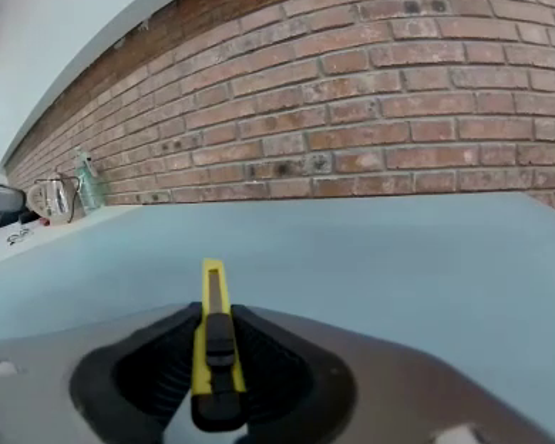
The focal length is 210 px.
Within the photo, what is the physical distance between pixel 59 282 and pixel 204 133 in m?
0.522

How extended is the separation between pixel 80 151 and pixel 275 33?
89.0cm

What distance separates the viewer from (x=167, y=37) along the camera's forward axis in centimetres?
47.3

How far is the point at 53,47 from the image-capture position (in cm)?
42.5

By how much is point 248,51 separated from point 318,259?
523 millimetres

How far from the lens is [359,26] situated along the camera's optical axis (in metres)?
0.385

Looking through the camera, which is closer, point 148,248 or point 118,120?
point 148,248

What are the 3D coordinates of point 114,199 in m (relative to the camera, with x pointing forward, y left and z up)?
(0.786, 0.727, 0.092)

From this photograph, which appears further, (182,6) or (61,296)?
(182,6)

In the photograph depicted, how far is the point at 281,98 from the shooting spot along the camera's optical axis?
0.488 m

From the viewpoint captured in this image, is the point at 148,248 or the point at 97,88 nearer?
the point at 148,248

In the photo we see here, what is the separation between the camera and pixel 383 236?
1.087 feet

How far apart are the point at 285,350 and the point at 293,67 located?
56.0cm

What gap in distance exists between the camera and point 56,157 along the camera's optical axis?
2.780 feet

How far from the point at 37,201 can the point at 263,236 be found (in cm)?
86.8

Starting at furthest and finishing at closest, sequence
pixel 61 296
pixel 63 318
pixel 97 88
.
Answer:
pixel 97 88
pixel 61 296
pixel 63 318

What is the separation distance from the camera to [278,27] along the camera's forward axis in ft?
1.378

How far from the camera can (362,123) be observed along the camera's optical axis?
1.533ft

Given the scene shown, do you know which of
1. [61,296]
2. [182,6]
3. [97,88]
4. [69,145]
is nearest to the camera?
[61,296]

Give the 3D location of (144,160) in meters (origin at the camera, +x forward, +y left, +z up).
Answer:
(0.661, 0.476, 0.226)

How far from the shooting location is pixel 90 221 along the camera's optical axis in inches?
22.41

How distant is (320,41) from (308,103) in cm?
15.0

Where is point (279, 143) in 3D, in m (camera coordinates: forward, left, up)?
(0.529, -0.011, 0.197)
